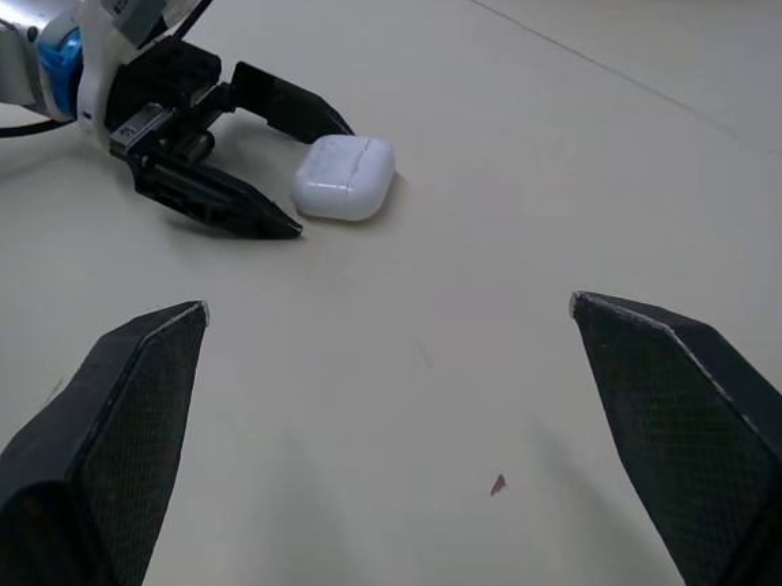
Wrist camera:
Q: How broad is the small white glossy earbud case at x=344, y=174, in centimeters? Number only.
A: 4.5
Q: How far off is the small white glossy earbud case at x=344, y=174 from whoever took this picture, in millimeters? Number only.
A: 257
